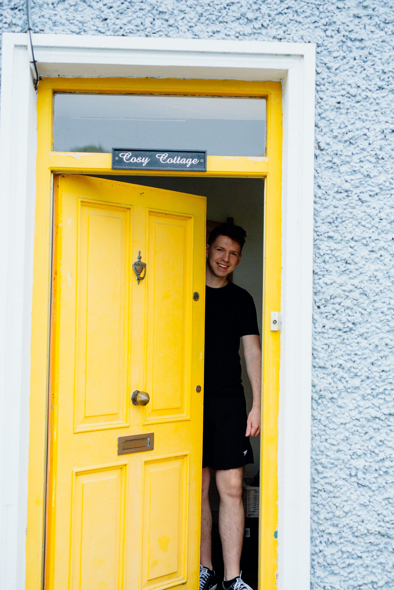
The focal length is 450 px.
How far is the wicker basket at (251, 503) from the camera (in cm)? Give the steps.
Opposite edges: (248, 485), (248, 517)
Physical size ≈ 27.8 cm
Apparent size = 517 - 485 = 32 px
Depth = focal length · physical size / apparent size = 450 · 27.8 / 32 = 390.9 cm
